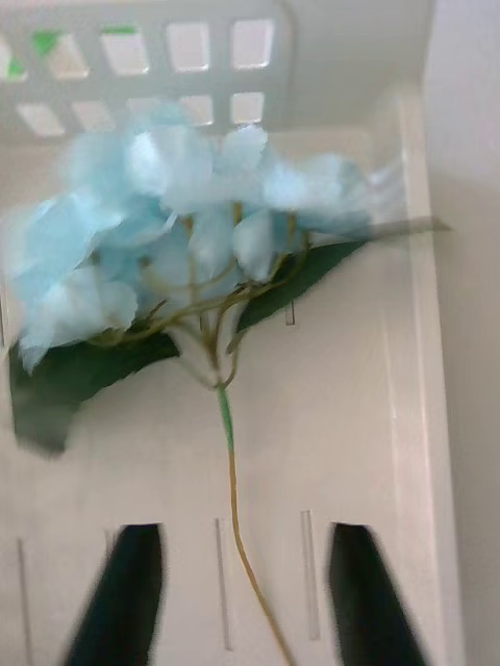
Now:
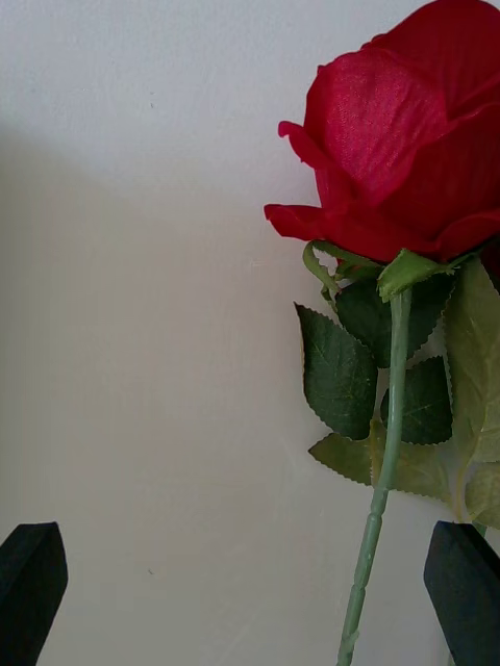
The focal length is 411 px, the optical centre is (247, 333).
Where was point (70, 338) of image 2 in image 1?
[485, 296]
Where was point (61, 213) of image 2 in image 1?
[461, 211]
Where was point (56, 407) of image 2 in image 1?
[486, 347]
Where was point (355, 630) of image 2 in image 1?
out of view
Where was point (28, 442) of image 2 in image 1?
[471, 378]
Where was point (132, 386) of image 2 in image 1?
out of view
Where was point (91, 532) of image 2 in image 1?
out of view
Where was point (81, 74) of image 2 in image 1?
[453, 115]
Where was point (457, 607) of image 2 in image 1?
on the gripper
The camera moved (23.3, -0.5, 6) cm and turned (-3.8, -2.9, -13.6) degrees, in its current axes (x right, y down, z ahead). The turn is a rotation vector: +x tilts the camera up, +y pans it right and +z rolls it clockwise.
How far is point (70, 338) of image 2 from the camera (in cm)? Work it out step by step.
Match in image 1: (485, 296)
Lens distortion: small
With the camera's turn undone = (485, 296) rotated by (3.8, 2.9, 13.6) degrees = (520, 329)
Disparity in x = 520 - 70 = 450 px
Pixels from centre = 520 - 247 = 273 px
Depth = (focal length * move right - pixels from centre * move ahead) / disparity = (411 * 23.3 - 273 * 6) / 450 = (9576.3 - 1638) / 450 = 7938.3 / 450 = 17.6 cm
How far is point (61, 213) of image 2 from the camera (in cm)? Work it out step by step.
Match in image 1: (461, 211)
Lens distortion: small
With the camera's turn undone = (461, 211) rotated by (3.8, 2.9, 13.6) degrees = (520, 236)
Disparity in x = 520 - 61 = 459 px
Pixels from centre = 520 - 247 = 273 px
Depth = (focal length * move right - pixels from centre * move ahead) / disparity = (411 * 23.3 - 273 * 6) / 459 = (9576.3 - 1638) / 459 = 7938.3 / 459 = 17.3 cm
